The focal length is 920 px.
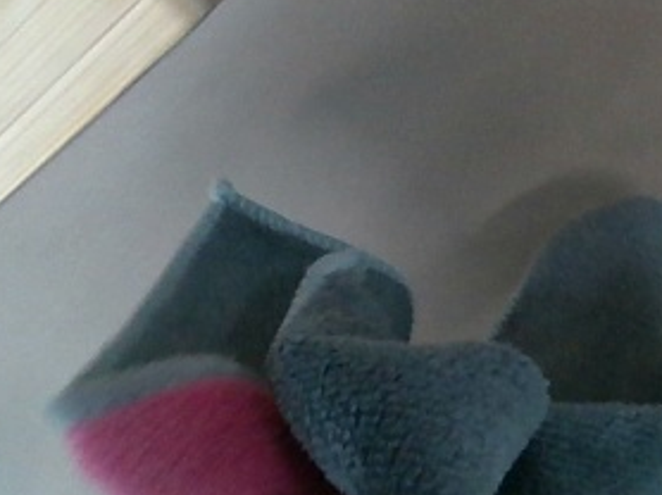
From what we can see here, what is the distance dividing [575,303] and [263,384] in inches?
3.65

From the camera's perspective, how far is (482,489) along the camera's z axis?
139mm

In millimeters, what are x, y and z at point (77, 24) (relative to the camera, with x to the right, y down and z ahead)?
(-93, -84, 362)

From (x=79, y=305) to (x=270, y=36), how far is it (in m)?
0.183

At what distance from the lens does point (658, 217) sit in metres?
0.252

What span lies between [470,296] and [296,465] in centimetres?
25.4

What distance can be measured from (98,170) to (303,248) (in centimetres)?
19.5

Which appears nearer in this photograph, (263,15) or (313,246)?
(313,246)

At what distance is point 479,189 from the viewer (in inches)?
14.47

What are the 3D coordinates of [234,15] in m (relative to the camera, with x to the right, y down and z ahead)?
(-0.035, -0.087, 0.353)

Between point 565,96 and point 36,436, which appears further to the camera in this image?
point 36,436

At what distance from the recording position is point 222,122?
1.263 feet

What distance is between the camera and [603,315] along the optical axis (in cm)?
22.0

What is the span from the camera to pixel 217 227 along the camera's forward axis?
0.800 feet

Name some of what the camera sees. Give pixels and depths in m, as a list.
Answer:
- cloth (429,403): 0.145 m

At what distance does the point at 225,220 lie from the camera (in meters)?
0.246

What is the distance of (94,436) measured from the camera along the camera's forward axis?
17.4cm

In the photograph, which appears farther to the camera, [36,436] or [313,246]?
[36,436]
